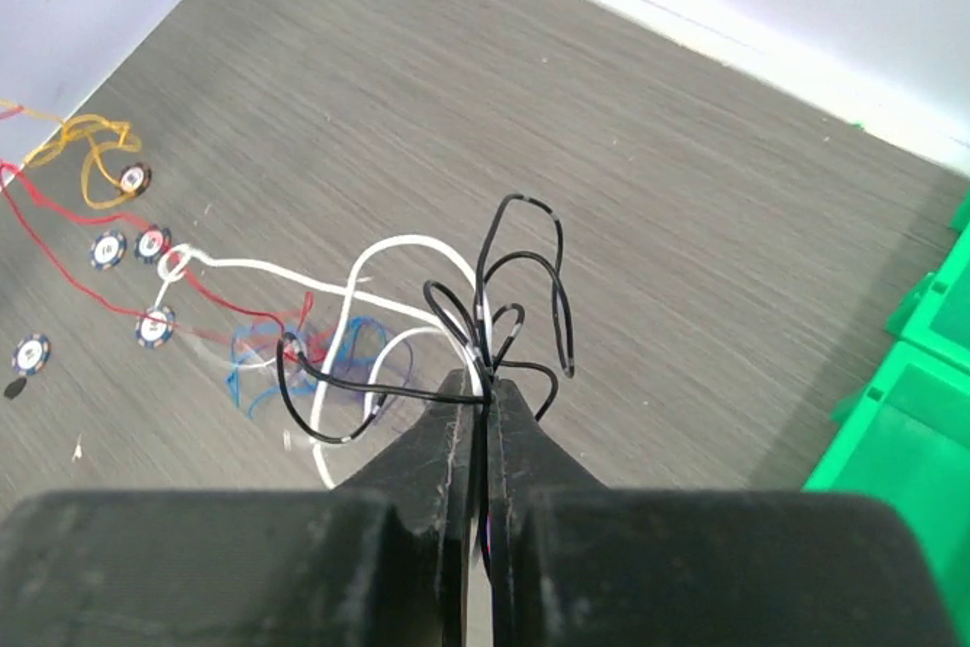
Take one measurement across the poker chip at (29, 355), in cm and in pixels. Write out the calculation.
True size ≈ 4.2 cm
Edges: (17, 373), (44, 335)
Apparent size = sqrt((44 - 17)^2 + (373 - 335)^2) = 47 px
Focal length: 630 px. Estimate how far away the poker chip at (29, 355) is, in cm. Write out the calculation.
Depth = focal length * true size / apparent size = 630 * 4.2 / 47 = 56.3 cm
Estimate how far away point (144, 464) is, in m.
0.528
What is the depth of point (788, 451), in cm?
41.4
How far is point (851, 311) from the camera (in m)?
0.432
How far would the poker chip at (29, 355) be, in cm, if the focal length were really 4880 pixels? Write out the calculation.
Depth = focal length * true size / apparent size = 4880 * 4.2 / 47 = 436.1 cm
